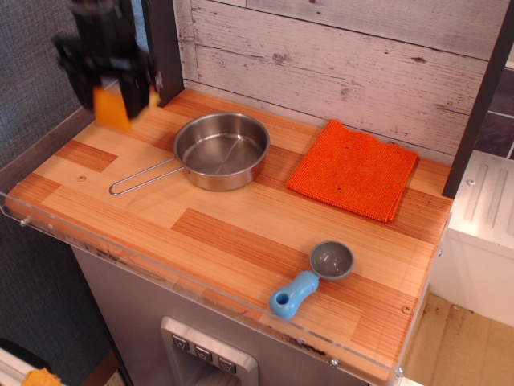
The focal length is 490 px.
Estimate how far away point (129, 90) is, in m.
0.43
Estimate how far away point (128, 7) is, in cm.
42.0
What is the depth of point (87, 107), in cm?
46.6
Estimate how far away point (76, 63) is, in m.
0.44
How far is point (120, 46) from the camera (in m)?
0.42
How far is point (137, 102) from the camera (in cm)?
43.7
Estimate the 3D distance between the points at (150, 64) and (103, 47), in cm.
4.1
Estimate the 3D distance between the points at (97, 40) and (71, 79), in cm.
5.7
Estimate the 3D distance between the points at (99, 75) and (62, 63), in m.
0.04
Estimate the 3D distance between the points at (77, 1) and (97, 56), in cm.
4.7
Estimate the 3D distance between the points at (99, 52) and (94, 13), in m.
0.04
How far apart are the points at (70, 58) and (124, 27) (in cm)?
5.9
